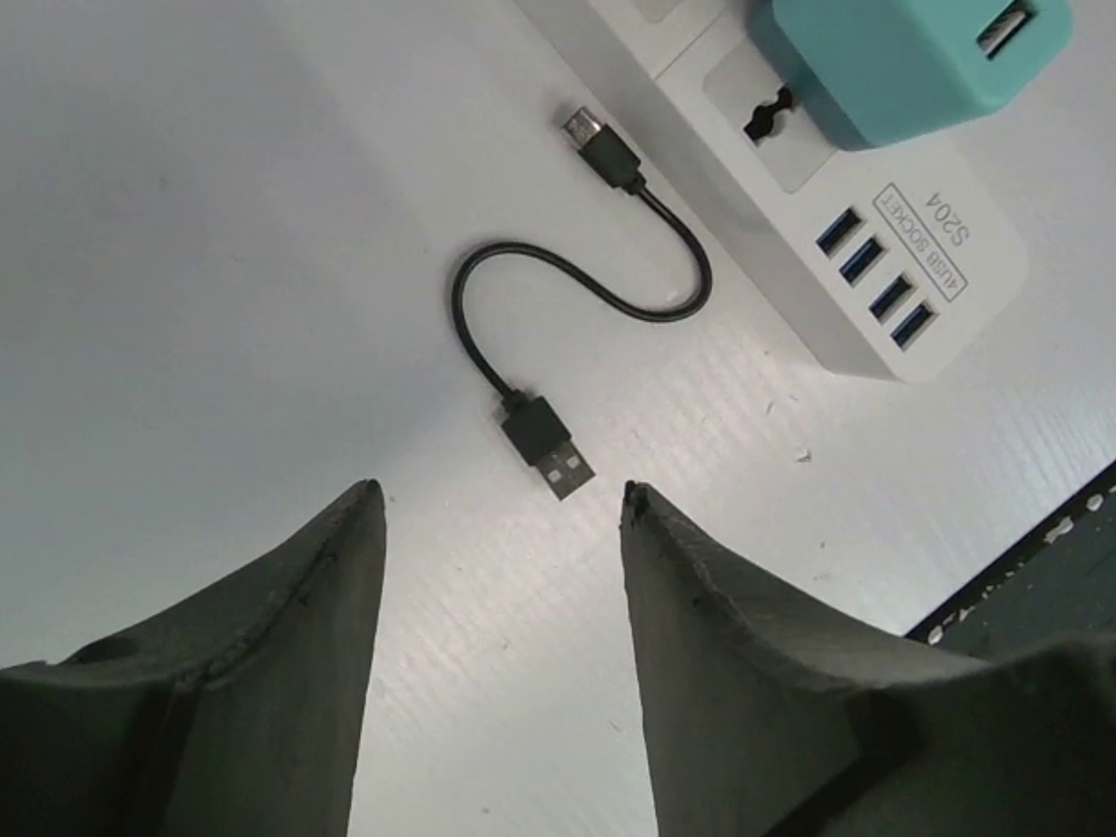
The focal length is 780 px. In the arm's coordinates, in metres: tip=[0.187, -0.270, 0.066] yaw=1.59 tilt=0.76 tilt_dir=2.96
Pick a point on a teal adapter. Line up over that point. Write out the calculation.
Teal adapter: at (905, 46)
Going straight down, the gripper lands at: (460, 440)
Gap right in the image ≈ 0.073 m
Gap up in the image ≈ 0.083 m
Image right, in the arm's axes = (cos(yaw), sin(yaw)) = (cos(1.59), sin(1.59)) = (-0.019, 1.000)
Image up, in the arm's axes = (-sin(yaw), cos(yaw)) = (-1.000, -0.019)
Move = gap right × image right + gap up × image up = 0.073 × (-0.019, 1.000) + 0.083 × (-1.000, -0.019) = (-0.084, 0.071) m
Target = tip + move = (0.187, -0.270) + (-0.084, 0.071) = (0.103, -0.199) m
Distance to move = √((-0.084)² + 0.071²) = 0.110 m
Lined up before the move (within 0.02 m)? 0.110 ≥ 0.02, so no
